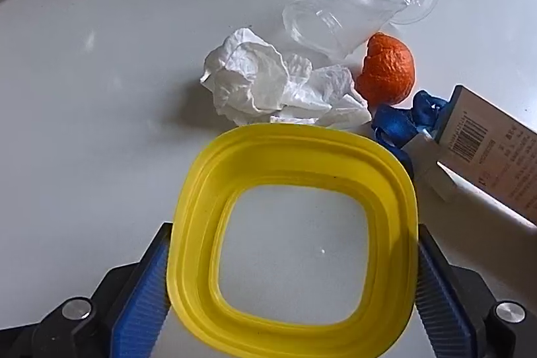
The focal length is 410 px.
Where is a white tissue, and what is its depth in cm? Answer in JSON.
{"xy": [255, 83], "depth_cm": 20.3}
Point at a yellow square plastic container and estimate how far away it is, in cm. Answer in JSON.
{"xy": [292, 154], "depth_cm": 13.1}
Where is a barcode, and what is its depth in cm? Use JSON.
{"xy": [471, 134], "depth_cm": 17.4}
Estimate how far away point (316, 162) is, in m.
0.13
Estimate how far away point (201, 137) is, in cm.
21.7
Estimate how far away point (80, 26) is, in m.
0.29
